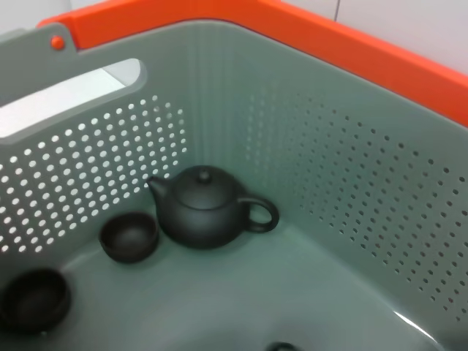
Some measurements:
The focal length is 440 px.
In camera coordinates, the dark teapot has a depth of 38.3 cm.
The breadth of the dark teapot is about 8.7 cm.
